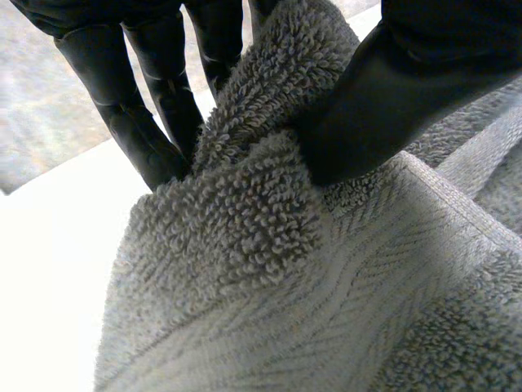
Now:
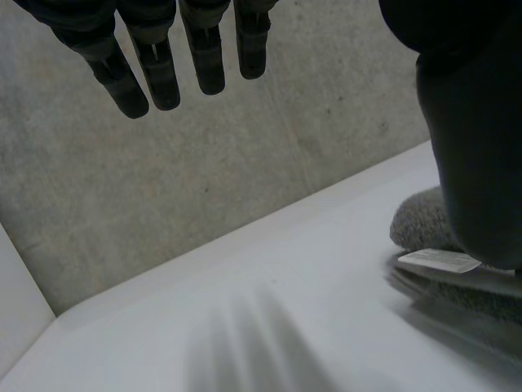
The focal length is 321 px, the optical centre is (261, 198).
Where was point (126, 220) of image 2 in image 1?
[54, 102]
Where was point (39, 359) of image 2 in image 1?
out of view
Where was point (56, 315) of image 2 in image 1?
[7, 194]
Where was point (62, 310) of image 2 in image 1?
[11, 190]
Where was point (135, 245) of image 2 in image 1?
[70, 127]
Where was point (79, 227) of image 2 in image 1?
[5, 110]
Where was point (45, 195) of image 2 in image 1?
out of view
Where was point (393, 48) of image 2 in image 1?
out of view
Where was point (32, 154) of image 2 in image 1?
out of view
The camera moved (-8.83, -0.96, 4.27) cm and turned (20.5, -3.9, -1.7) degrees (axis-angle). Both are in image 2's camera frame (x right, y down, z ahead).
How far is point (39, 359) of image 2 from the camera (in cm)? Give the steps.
Match in image 1: out of view, so can't triangulate
Depth ≈ 42.5 cm
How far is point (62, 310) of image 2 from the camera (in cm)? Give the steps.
Match in image 1: (11, 190)
Lens distortion: small
Corrected for the turn = (11, 190) rotated by (-20.5, 3.9, 1.7) degrees = (31, 299)
Shift in x = 31 − 62 = -31 px
Pixels from centre = 31 − 261 = -230 px
Depth = (focal length × move right − pixels from centre × move ahead) ÷ shift = (321 × (-8.83) − (-230) × 4.27) ÷ (-31) = (-2834.43 − (-982.1)) ÷ (-31) = -1852.33 ÷ (-31) = 59.8 cm
